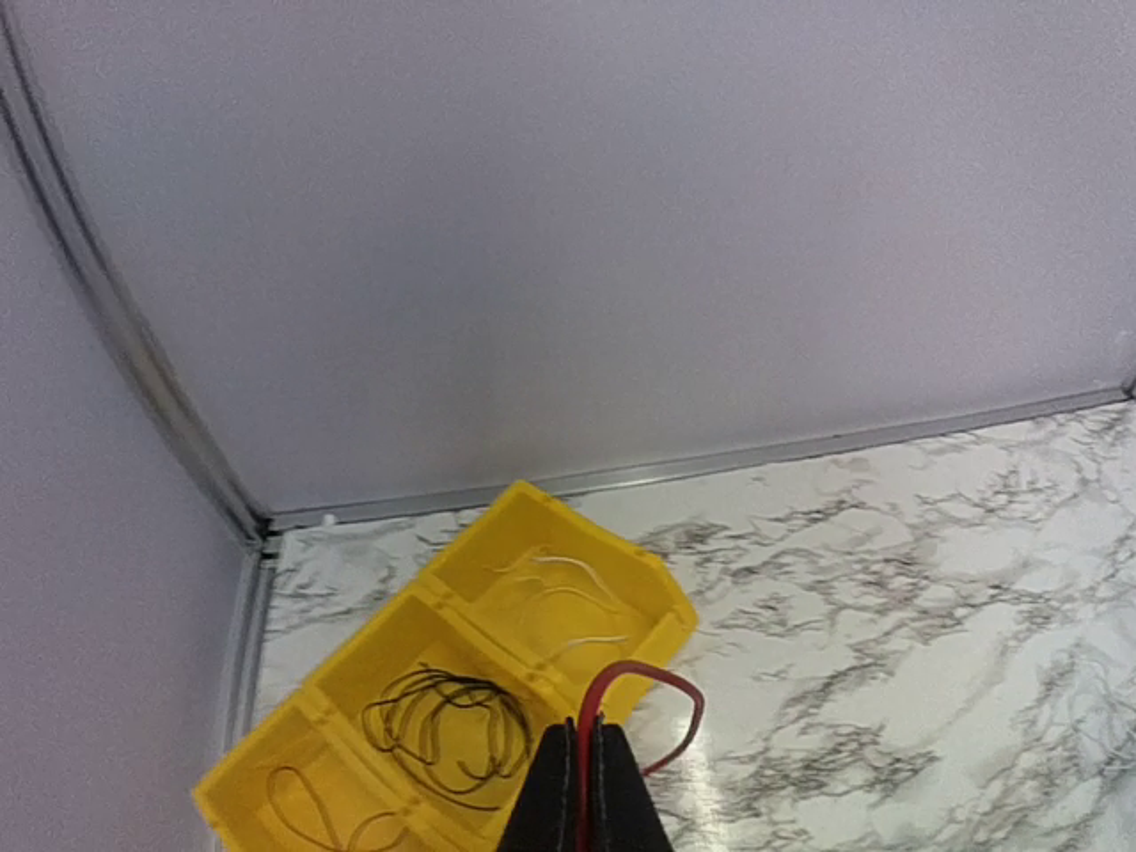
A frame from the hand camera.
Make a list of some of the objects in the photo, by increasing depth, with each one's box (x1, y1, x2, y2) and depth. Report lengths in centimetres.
- black cable: [360, 664, 532, 811]; 41.9 cm
- yellow compartment box: [195, 483, 696, 852]; 49.3 cm

